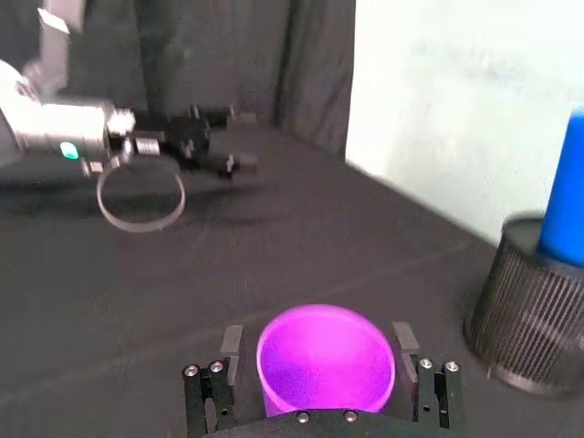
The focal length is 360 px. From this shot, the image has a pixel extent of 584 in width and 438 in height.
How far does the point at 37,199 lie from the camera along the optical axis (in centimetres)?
47.1

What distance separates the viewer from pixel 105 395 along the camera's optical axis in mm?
228

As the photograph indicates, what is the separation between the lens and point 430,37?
0.80m

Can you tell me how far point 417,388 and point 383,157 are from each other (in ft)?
3.08

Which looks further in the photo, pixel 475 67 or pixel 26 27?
pixel 475 67

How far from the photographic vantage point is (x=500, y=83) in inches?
26.22

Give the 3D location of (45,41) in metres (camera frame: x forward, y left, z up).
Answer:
(0.285, 0.197, 0.143)

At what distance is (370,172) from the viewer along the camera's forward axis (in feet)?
3.57

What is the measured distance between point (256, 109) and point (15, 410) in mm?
737

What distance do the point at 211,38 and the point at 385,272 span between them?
62.8 centimetres

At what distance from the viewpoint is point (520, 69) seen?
629 millimetres

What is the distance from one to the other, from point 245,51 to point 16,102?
21.38 inches

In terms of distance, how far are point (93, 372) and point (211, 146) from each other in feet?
1.77

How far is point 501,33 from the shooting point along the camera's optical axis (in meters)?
0.65

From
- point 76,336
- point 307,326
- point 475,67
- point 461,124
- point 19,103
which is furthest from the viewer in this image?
point 461,124

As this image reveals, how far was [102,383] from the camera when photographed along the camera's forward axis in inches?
9.30

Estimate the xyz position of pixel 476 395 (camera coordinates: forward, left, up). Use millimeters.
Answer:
(243, -126, -120)

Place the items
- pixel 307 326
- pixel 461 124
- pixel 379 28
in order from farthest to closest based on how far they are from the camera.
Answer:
pixel 379 28 → pixel 461 124 → pixel 307 326

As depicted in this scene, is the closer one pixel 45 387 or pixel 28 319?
pixel 45 387

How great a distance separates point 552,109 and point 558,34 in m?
0.12

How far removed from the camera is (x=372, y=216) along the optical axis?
0.48 meters

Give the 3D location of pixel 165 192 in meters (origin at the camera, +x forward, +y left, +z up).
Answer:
(0.507, 0.178, 0.038)
